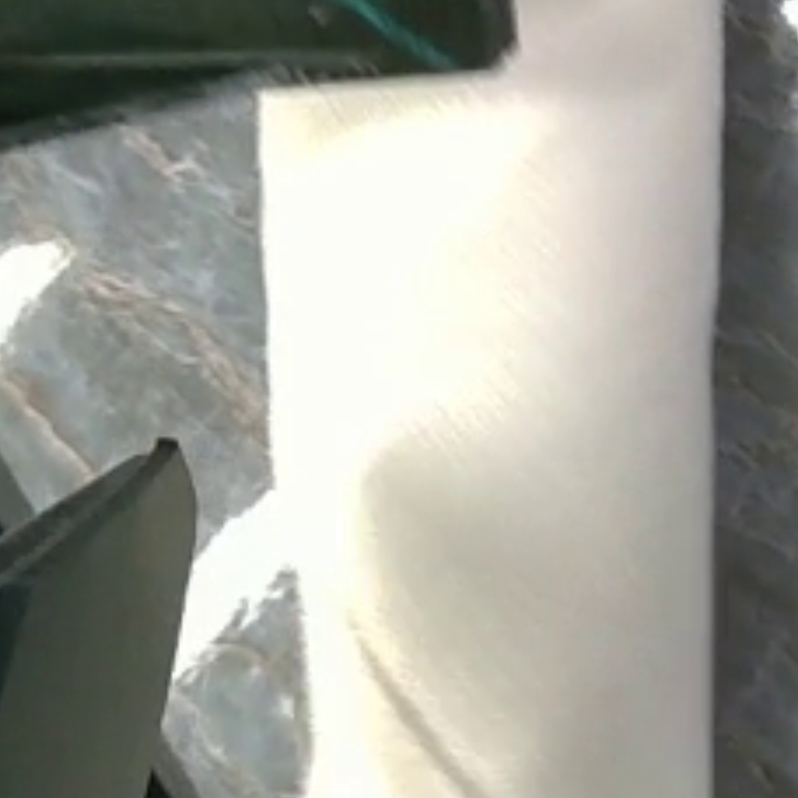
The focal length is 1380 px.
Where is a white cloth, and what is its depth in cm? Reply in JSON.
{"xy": [484, 243], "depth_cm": 18.3}
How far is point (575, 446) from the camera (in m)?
0.18
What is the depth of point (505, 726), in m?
0.18
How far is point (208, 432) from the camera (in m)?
0.25
